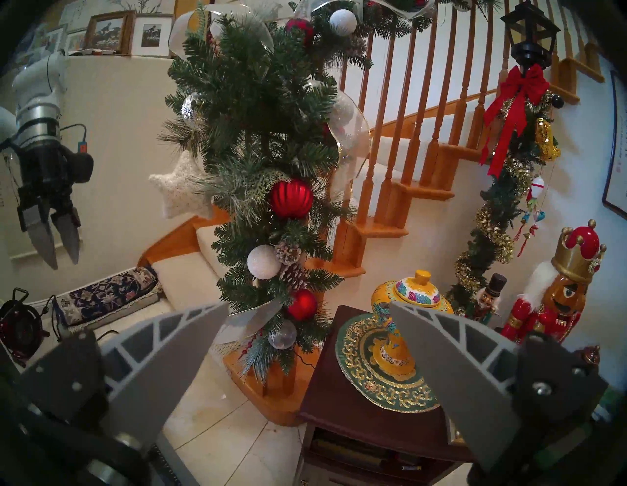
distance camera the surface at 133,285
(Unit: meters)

That's 1.409m.

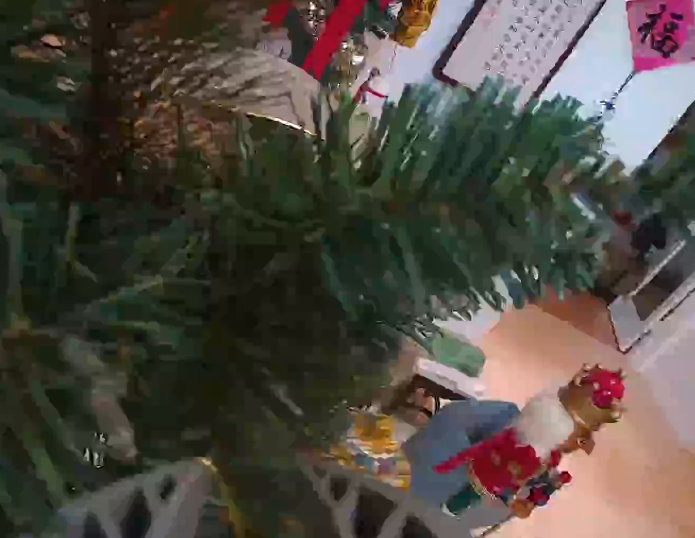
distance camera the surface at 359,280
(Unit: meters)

That's 0.124m.

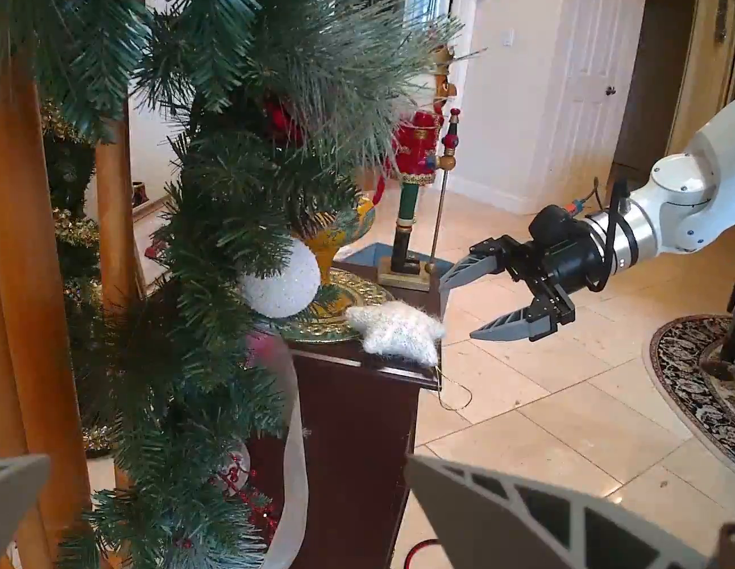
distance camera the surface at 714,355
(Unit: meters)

That's 2.442m.

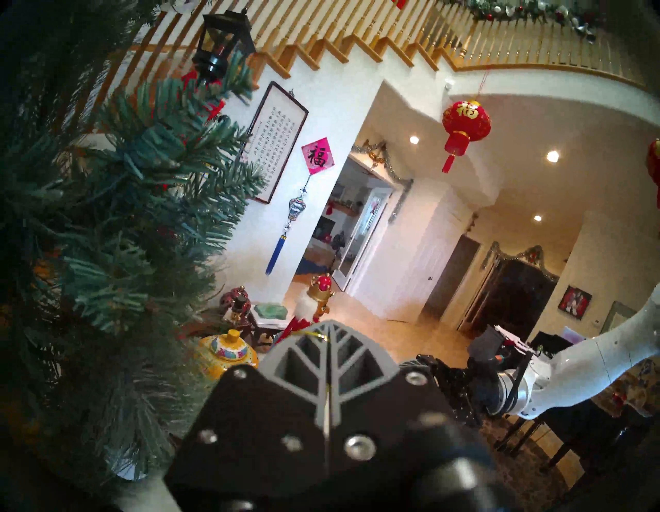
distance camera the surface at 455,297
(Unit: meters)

That's 5.286m.

